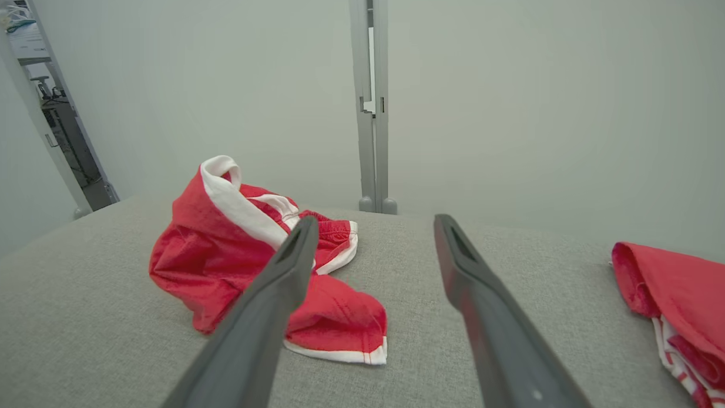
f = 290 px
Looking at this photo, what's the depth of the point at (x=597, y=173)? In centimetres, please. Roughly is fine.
In camera coordinates, the point at (x=597, y=173) has a depth of 61 centimeters.

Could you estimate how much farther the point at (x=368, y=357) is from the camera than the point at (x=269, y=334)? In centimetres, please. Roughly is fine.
The range offset of the point at (x=368, y=357) beyond the point at (x=269, y=334) is 16 centimeters.

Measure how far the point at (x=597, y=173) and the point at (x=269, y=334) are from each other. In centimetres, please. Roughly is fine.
The real-world distance between the point at (x=597, y=173) and the point at (x=269, y=334) is approximately 77 centimeters.

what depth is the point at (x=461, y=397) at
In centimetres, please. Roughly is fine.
The photo places the point at (x=461, y=397) at a depth of 20 centimeters.

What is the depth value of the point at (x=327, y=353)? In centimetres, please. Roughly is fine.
The range from the camera to the point at (x=327, y=353) is 23 centimeters.

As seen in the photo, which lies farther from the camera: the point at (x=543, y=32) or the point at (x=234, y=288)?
When the point at (x=543, y=32) and the point at (x=234, y=288) are compared by camera distance, the farther is the point at (x=543, y=32).

